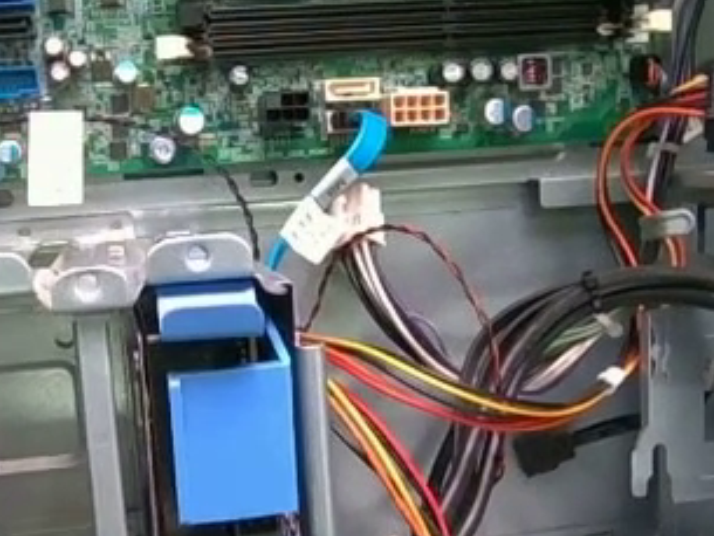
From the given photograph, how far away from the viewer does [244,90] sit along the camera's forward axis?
0.284 m

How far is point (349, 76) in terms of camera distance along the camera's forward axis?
292 mm

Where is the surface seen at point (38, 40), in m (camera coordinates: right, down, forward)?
(-0.095, -0.068, 0.267)

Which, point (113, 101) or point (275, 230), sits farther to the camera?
point (275, 230)

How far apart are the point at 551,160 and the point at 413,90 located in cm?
6.0

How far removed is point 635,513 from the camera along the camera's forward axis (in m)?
0.353

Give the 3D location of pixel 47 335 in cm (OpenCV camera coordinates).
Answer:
(-10.1, 2.2, 29.1)

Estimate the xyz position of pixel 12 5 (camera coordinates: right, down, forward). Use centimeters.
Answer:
(-10.0, -7.7, 26.0)

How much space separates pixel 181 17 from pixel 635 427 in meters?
0.199

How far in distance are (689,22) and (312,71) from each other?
12.3cm

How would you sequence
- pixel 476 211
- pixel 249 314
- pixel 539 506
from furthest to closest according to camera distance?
pixel 539 506, pixel 476 211, pixel 249 314

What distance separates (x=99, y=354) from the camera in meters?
0.149

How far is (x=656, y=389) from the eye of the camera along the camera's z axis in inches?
11.24

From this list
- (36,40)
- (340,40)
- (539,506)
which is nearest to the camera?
(36,40)

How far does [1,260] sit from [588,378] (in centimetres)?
25.2

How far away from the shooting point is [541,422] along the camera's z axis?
25.9cm

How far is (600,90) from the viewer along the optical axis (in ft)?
1.042

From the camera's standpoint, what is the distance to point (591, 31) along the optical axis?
1.016 feet

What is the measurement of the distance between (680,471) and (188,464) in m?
0.188

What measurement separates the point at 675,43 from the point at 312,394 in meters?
0.206

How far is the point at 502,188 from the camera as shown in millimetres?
323
